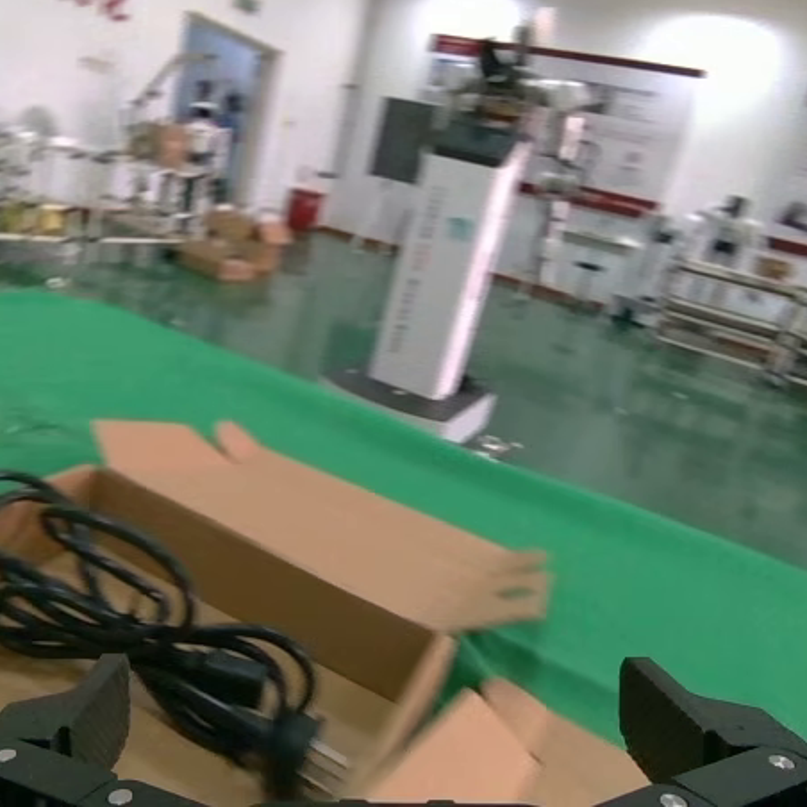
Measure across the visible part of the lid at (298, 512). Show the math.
Real size ≈ 31.4 cm
Opposite edges: (94, 427), (543, 614)
Size in pixels = √((543 - 94)² + (614 - 427)²) = 486 px
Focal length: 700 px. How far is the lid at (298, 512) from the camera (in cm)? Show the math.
Distance = focal length × real size / size in pixels = 700 × 31.4 / 486 = 45.2 cm
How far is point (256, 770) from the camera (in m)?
0.315
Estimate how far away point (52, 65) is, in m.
4.673
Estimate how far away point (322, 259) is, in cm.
611.9
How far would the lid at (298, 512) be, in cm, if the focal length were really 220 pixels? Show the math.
Distance = focal length × real size / size in pixels = 220 × 31.4 / 486 = 14.2 cm
